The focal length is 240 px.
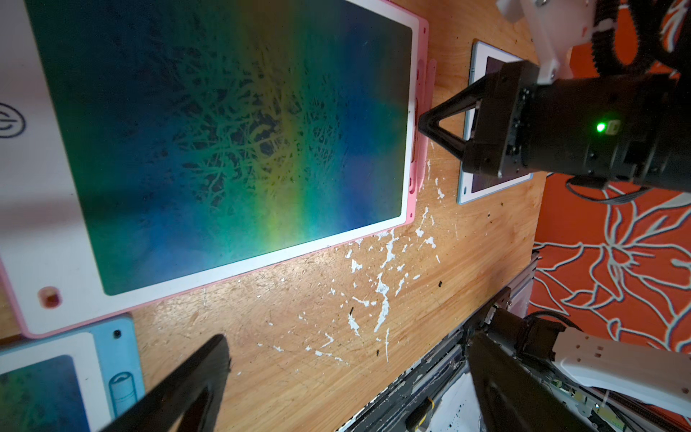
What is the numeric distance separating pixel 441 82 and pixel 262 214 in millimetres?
230

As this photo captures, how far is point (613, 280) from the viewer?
0.58 m

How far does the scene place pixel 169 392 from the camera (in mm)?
68

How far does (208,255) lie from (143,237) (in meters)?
0.03

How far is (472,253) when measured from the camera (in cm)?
40.3

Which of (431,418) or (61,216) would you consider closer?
(61,216)

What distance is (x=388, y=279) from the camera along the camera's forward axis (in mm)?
278

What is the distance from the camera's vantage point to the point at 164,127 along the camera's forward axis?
0.421 ft

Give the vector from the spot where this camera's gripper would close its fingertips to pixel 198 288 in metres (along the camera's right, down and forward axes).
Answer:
(-0.097, -0.003, 0.060)

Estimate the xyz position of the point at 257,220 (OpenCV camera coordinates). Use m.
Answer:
(-0.063, 0.006, 0.168)

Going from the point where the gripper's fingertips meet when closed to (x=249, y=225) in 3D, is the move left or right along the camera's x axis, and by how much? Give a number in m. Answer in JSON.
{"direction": "left", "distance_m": 0.068}

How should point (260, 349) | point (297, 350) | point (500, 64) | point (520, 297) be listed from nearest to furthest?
1. point (260, 349)
2. point (297, 350)
3. point (500, 64)
4. point (520, 297)

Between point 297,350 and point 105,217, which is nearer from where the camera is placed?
point 105,217

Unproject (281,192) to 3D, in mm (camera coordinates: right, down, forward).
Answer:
(-49, -12, 175)

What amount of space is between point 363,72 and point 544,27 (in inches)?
5.10

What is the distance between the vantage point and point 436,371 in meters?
0.41

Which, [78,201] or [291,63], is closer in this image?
[78,201]

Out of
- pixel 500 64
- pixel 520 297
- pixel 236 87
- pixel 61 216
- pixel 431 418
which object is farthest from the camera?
pixel 520 297

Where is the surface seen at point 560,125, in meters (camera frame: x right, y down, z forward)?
(0.142, -0.053, 0.163)

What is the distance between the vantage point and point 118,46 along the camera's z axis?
0.369ft

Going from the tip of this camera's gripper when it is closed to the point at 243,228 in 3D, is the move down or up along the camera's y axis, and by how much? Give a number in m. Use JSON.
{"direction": "up", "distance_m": 0.039}

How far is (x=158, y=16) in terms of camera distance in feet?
0.39

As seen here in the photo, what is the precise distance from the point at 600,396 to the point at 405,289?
0.33 m

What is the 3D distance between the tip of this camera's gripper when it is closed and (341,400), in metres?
0.23

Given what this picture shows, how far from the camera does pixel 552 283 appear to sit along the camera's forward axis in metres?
0.68

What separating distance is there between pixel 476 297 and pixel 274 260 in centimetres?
42.3

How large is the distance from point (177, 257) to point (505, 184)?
1.563 ft
